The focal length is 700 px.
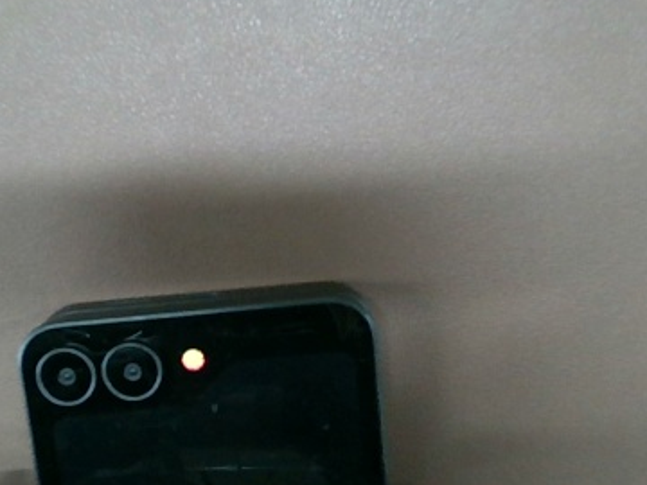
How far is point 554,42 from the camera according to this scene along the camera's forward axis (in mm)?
142

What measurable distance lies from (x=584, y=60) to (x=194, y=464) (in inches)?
4.31

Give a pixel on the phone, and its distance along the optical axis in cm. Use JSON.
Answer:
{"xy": [209, 442], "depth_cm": 12.9}

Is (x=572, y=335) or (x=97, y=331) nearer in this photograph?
(x=97, y=331)

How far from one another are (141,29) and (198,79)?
0.58 inches

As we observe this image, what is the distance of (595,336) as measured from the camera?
15.3 cm

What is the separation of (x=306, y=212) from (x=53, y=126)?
2.13 inches

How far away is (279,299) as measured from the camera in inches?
5.16

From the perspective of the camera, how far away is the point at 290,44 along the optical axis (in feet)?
0.452

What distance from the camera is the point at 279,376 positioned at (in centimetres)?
12.9

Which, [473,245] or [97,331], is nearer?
[97,331]

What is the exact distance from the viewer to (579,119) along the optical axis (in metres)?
0.145

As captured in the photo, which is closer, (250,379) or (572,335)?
(250,379)

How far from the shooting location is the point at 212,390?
12.8 centimetres

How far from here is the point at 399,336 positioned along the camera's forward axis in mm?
150

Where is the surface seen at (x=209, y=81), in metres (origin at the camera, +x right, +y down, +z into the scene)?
(-0.023, -0.032, 0.137)

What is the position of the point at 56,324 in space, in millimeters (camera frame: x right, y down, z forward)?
(-50, 15, 125)

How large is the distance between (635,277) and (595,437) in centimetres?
3.6
